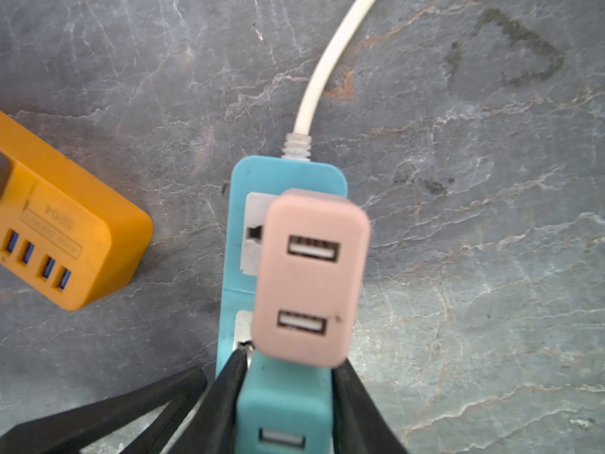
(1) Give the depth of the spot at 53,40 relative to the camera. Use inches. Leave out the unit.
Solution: 5.1
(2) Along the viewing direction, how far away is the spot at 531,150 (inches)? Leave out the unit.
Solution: 5.0
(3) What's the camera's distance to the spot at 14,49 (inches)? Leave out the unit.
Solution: 5.2
